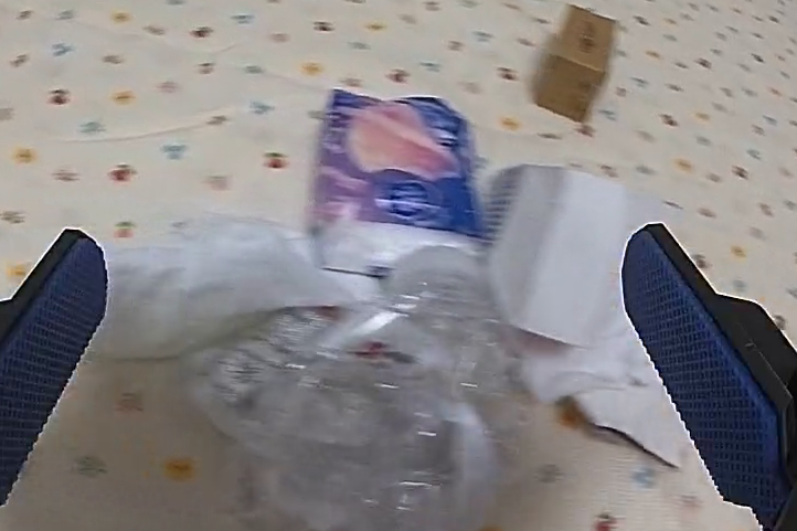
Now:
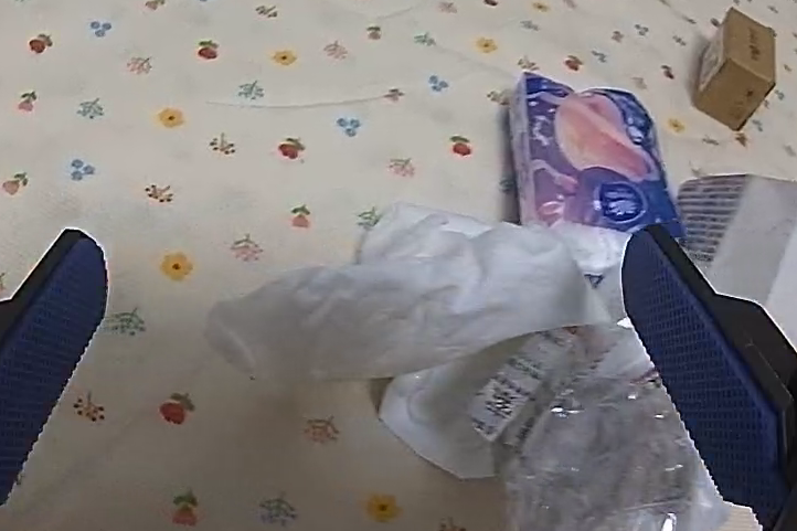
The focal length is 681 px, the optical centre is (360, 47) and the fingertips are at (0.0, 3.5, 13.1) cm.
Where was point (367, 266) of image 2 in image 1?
[124, 256]
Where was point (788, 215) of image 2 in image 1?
[552, 199]
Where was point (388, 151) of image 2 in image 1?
[206, 170]
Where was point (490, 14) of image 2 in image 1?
[321, 39]
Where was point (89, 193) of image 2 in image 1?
out of view
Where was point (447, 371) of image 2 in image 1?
[216, 349]
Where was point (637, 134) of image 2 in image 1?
[445, 135]
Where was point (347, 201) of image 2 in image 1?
[165, 214]
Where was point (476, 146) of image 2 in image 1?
[290, 159]
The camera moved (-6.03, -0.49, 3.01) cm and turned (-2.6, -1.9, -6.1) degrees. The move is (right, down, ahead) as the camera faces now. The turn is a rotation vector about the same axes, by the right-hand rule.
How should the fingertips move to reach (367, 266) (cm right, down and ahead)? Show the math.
In image 1: (124, 256)
Lens distortion: too large to triangulate
Estimated depth ≈ 12.8 cm
Right of the camera ≈ 0.1 cm
Down from the camera ≈ 4.3 cm
Offset = (right, down, depth) − fingertips = (0.1, 4.3, 12.8) − (0.0, 3.5, 13.1) = (0.1, 0.8, -0.3) cm
Between the fingers? yes
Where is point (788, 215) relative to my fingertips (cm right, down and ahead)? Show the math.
In image 1: (552, 199)
Lens distortion: too large to triangulate
Estimated depth ≈ 15.6 cm
Right of the camera ≈ 11.8 cm
Down from the camera ≈ 4.6 cm
Offset = (right, down, depth) − fingertips = (11.8, 4.6, 15.6) − (0.0, 3.5, 13.1) = (11.8, 1.1, 2.5) cm
Between the fingers? no
